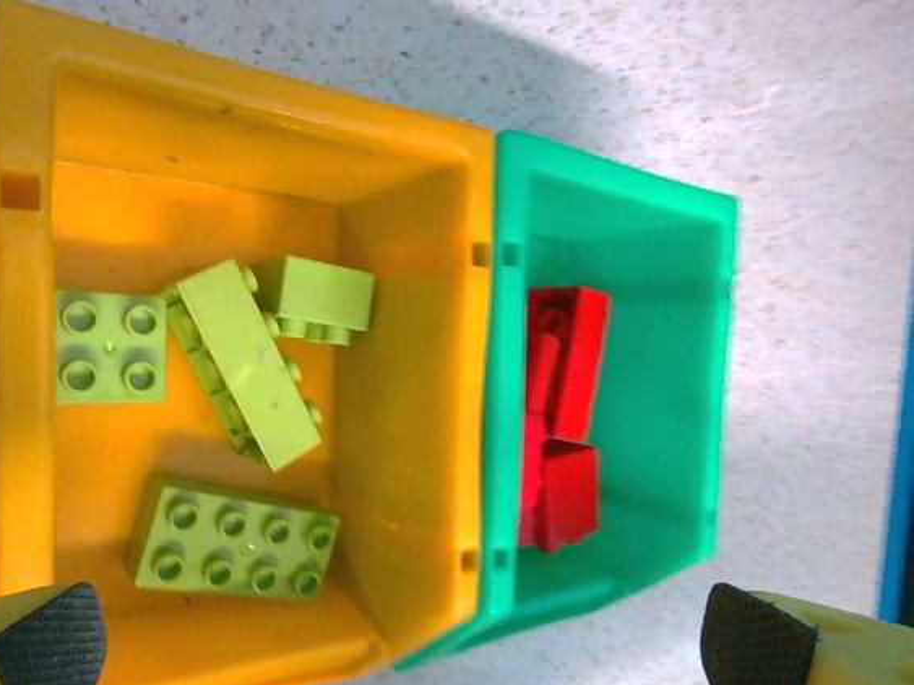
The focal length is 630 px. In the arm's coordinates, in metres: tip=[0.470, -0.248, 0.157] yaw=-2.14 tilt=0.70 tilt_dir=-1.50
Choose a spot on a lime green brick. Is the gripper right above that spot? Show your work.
Lime green brick: at (205, 536)
Going straight down, the gripper lands at: (173, 467)
Offset right in the picture ≈ 0.005 m
Offset up in the picture ≈ -0.021 m
Picture right, in the arm's axes = (cos(yaw), sin(yaw)) = (cos(-2.14), sin(-2.14)) = (-0.539, -0.842)
Picture up, in the arm's axes = (-sin(yaw), cos(yaw)) = (0.842, -0.539)
Move = offset right * picture right + offset up * picture up = 0.005 * (-0.539, -0.842) + (-0.021) * (0.842, -0.539) = (-0.020, 0.007) m
New position = tip + move = (0.470, -0.248) + (-0.020, 0.007) = (0.450, -0.241) m
Distance to move = sqrt((-0.020)^2 + 0.007^2) = 0.021 m
Lined up (within 0.02 m)? 0.021 >= 0.02, so no
